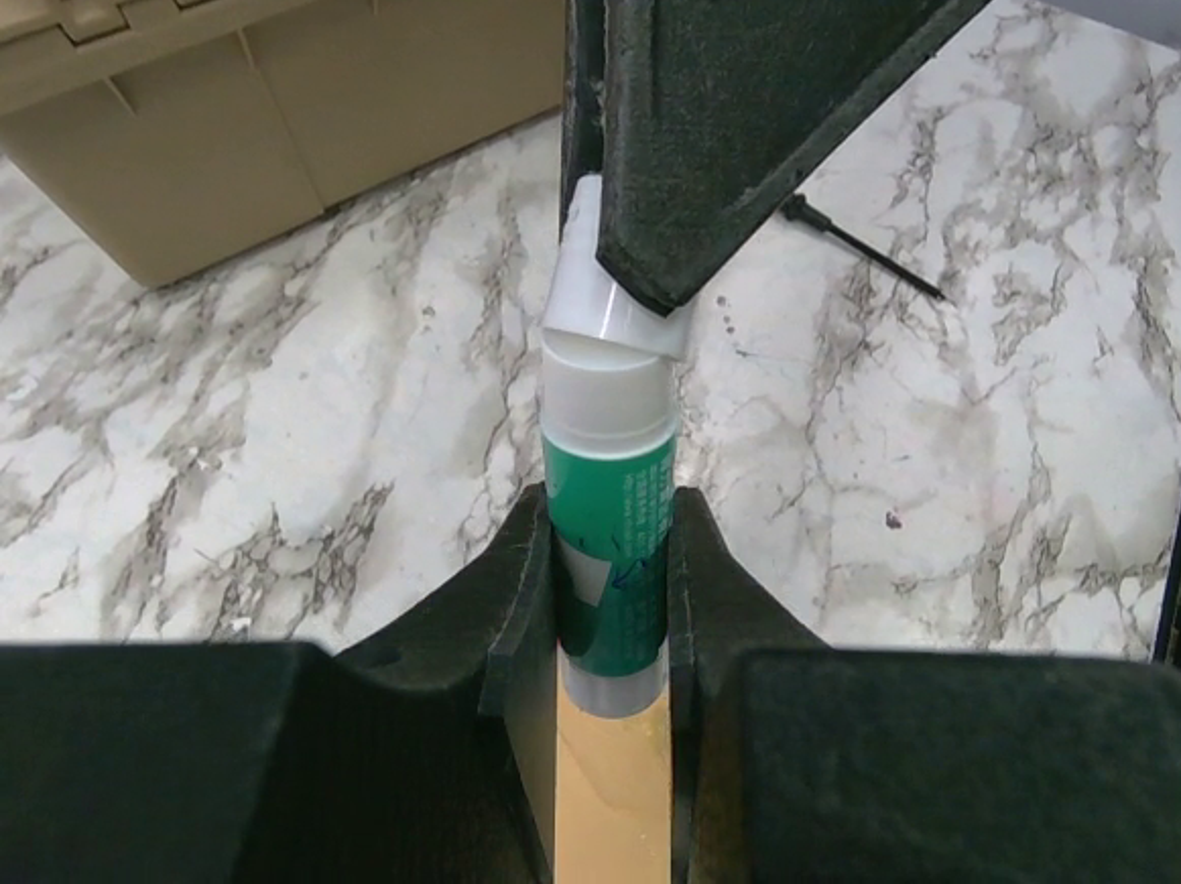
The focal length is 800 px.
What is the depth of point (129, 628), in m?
0.365
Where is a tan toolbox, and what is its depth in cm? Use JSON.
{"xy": [218, 72], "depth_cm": 35.2}
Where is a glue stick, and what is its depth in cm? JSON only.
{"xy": [612, 350], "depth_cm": 10.1}
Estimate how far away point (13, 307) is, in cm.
43.4
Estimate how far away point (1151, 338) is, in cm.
47.6
